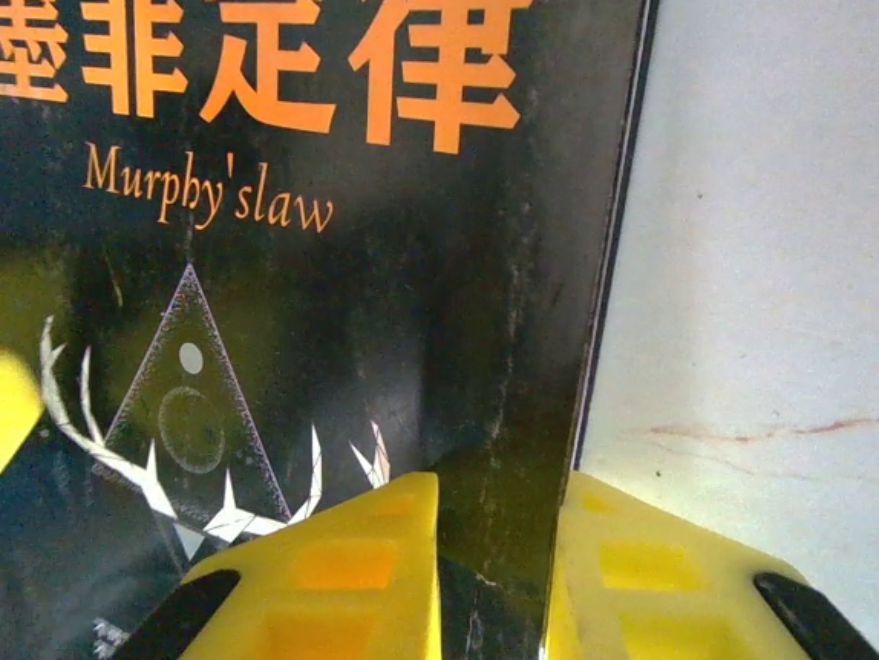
(1) Before grasping, in my camera's picture, do I need to go up or down to point straight at the black book at (305, 230)?
Solution: up
(2) How far in the gripper's pointing direction does the black book at (305, 230) lie beyond the fingertips (inches)? Number only.
Solution: 0.6
(3) Looking at the gripper, is the black book at (305, 230) off to its left or its right?
Solution: left
